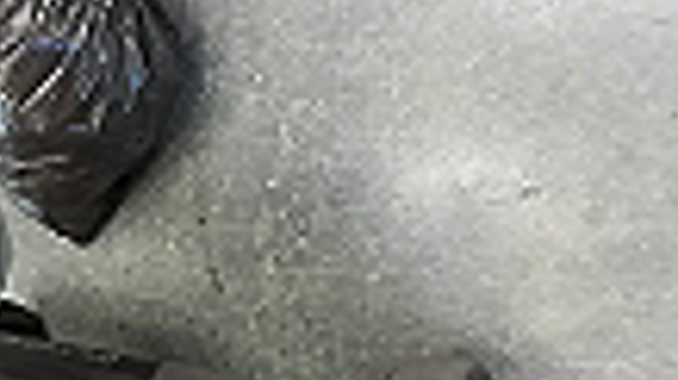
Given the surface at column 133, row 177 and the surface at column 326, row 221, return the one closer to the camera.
the surface at column 326, row 221
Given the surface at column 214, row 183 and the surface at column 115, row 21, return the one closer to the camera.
the surface at column 115, row 21
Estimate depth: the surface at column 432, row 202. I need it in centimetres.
47.1 cm
